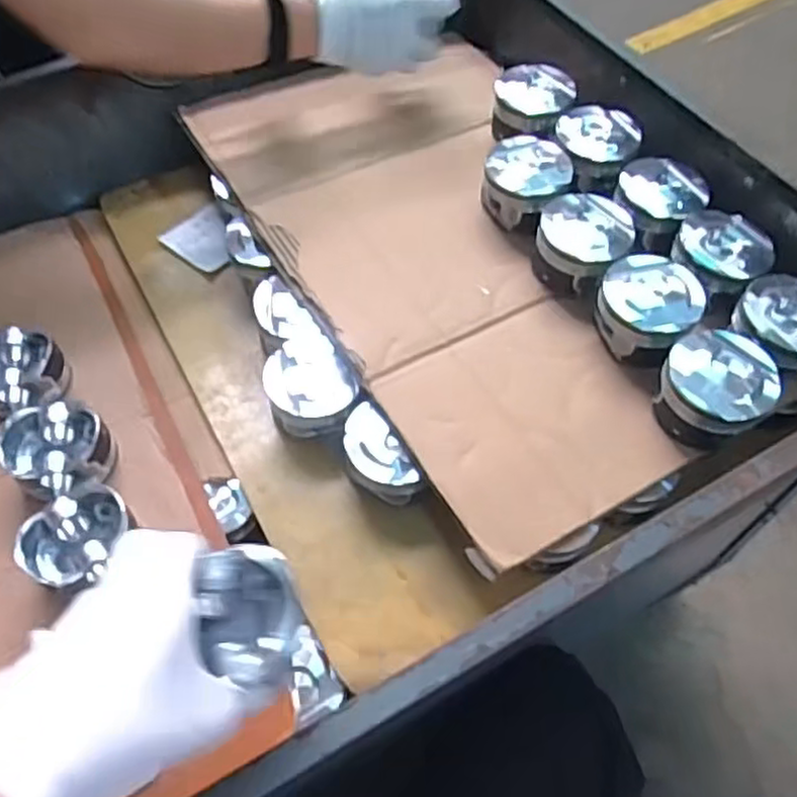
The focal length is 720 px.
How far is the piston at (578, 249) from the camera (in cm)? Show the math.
Edges: (534, 243), (635, 243)
Physical size: about 9.3 cm
Apparent size = 635 - 534 = 101 px
Distance = focal length * physical size / apparent size = 720 * 9.3 / 101 = 66.3 cm
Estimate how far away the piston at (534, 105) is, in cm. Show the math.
Edges: (494, 99), (576, 99)
Physical size: about 8.9 cm
Apparent size = 576 - 494 = 82 px
Distance = focal length * physical size / apparent size = 720 * 8.9 / 82 = 78.1 cm
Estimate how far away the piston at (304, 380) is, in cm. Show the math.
Edges: (310, 336), (310, 438)
Physical size: about 9.3 cm
Apparent size = 438 - 336 = 102 px
Distance = focal length * physical size / apparent size = 720 * 9.3 / 102 = 65.6 cm
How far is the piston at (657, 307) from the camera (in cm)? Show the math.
Edges: (594, 307), (706, 307)
Physical size: about 9.8 cm
Apparent size = 706 - 594 = 112 px
Distance = focal length * physical size / apparent size = 720 * 9.8 / 112 = 63.0 cm
